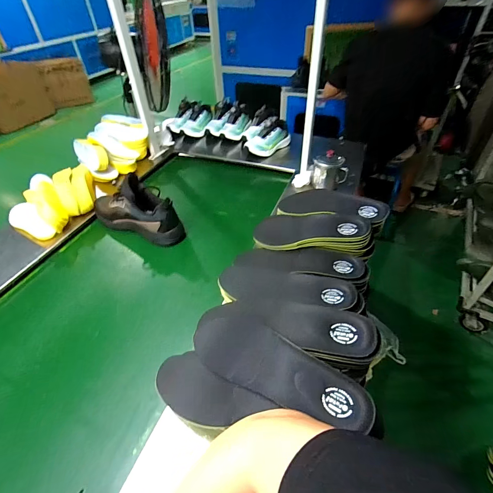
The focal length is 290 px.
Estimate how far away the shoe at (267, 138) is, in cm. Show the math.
Edge pixels: (248, 152), (287, 129)
Real size across the line of sight ≈ 18.6 cm
Size in the image = sqrt((287 - 248)^2 + (152 - 129)^2) = 45 px
Depth = focal length * real size / size in the image = 290 * 18.6 / 45 = 119.9 cm
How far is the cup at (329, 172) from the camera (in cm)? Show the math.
Edge pixels: (330, 149), (330, 190)
Real size across the line of sight ≈ 13.8 cm
Size in the image = 190 - 149 = 41 px
Depth = focal length * real size / size in the image = 290 * 13.8 / 41 = 97.6 cm
